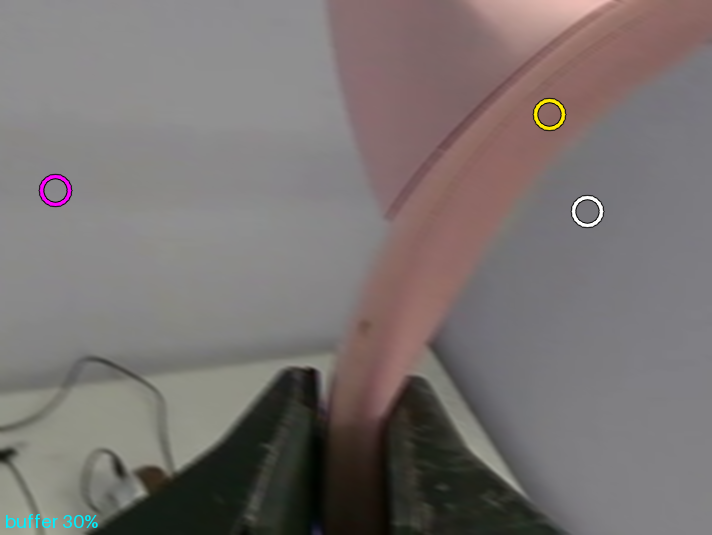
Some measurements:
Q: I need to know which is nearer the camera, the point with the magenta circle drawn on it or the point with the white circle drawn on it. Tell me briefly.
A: The closer one is the point with the magenta circle drawn on it.
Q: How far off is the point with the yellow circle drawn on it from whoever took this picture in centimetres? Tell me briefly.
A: Maybe 12.2 cm.
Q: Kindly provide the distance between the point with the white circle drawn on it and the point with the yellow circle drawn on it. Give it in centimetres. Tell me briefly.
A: My estimate is 87.8 cm.
